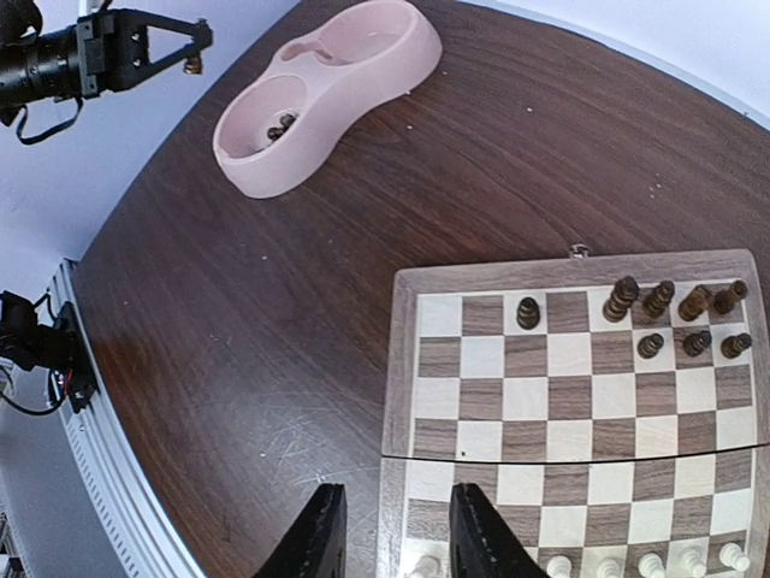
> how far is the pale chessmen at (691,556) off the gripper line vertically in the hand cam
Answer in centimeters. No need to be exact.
Seen from the wrist camera, the pale chessmen at (691,556) sits off the gripper axis vertically, at 14cm down.
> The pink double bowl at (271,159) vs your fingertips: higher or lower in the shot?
In the shot, the pink double bowl at (271,159) appears higher than the fingertips.
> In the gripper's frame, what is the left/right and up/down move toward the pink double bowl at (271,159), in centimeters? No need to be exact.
To face the pink double bowl at (271,159) head-on, the hand should translate 12cm left and 5cm up.
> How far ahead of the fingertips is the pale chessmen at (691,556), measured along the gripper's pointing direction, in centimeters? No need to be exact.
The approach depth from the fingertips to the pale chessmen at (691,556) is about 3cm.
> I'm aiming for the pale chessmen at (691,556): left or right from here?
To reach the pale chessmen at (691,556), the hand has to go right.
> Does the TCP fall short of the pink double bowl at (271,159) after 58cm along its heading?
Nope.
